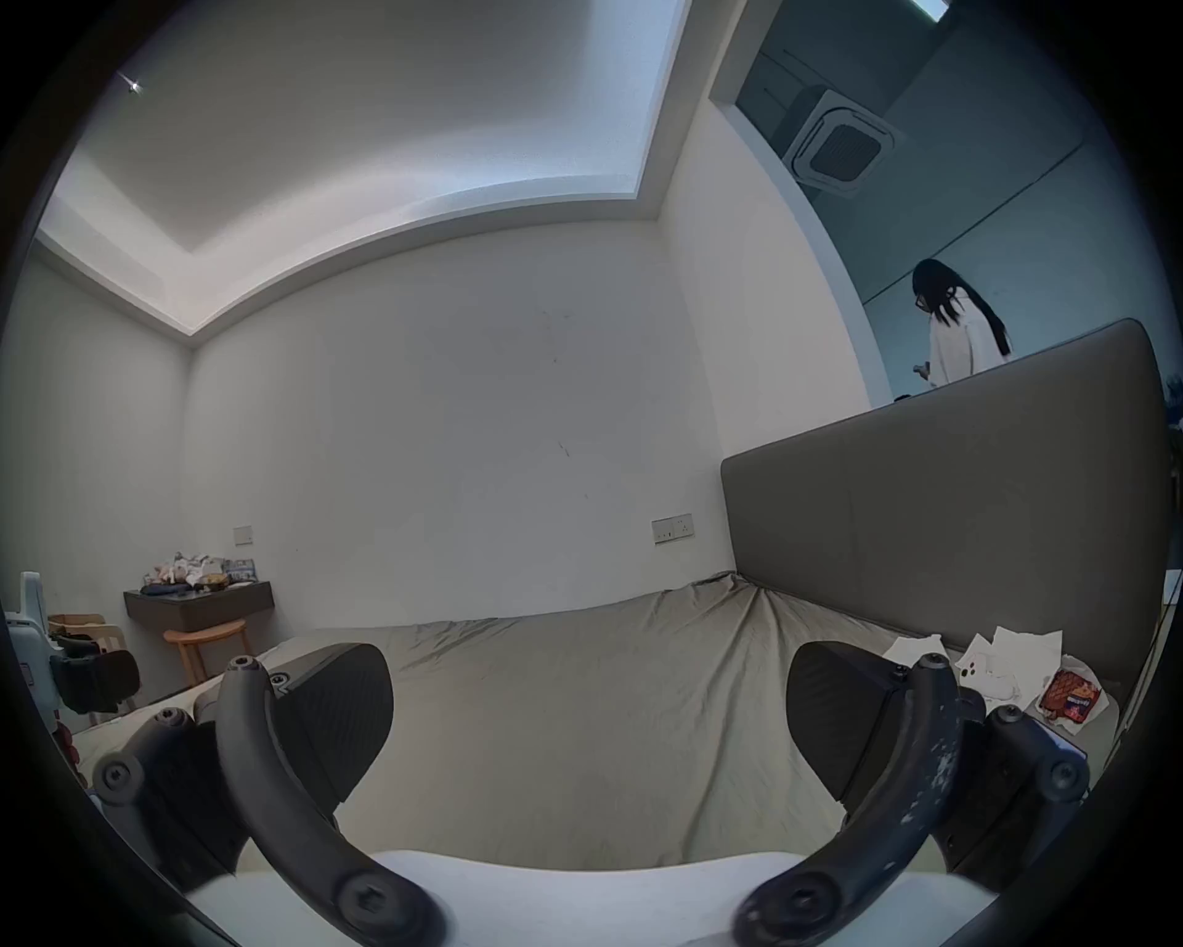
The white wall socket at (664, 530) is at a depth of 1413 mm.
